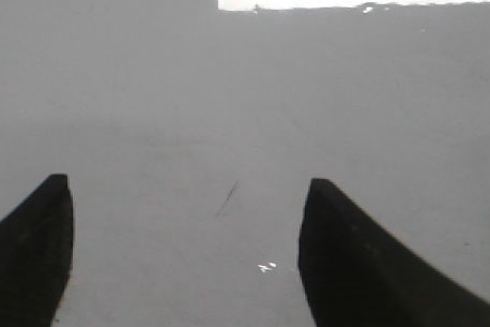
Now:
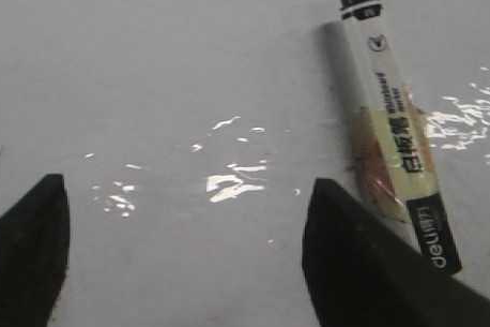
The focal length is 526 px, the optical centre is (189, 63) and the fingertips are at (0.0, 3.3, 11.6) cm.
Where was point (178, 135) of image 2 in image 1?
[383, 205]
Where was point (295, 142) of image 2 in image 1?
out of view
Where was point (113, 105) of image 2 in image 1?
[330, 166]
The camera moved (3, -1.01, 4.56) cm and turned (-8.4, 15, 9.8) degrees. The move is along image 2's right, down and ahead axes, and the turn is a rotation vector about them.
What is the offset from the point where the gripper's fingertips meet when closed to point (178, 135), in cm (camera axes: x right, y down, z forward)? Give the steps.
In image 1: (383, 205)
Lens distortion: small
Corrected for the turn = (383, 205) rotated by (8.4, -15, -9.8) degrees = (248, 98)
Parallax in x = 248 - 178 = 70 px
Pixels from centre = 248 - 189 = 59 px
Depth = (focal length × move right - pixels from centre × move ahead) / parallax = (526 × 3 - 59 × 4.56) / 70 = (1578 - 269.04) / 70 = 1308.96 / 70 = 18.7 cm
Right of the camera = (x - centre x) × depth / focal length = (178 - 189) × 18.7 / 526 = -0.4 cm
Down from the camera = (y - centre y) × depth / focal length = (135 - 63) × 18.7 / 526 = 2.6 cm
From the fingertips = (right, down, depth) - fingertips = (-0.4, 2.6, 18.7) - (0.0, 3.3, 11.6) = (-0.4, -0.7, 7.1) cm
Between the fingers? no
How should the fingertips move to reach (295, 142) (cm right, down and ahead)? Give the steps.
In image 1: out of view, so can't triangulate
Estimated depth ≈ 20.1 cm
Right of the camera = (x - centre x) × depth / focal length = (295 - 189) × 20.1 / 526 = 4.1 cm
Down from the camera = (y - centre y) × depth / focal length = (142 - 63) × 20.1 / 526 = 3.0 cm
From the fingertips = (right, down, depth) - fingertips = (4.1, 3.0, 20.1) - (0.0, 3.3, 11.6) = (4.1, -0.3, 8.5) cm
Between the fingers? no
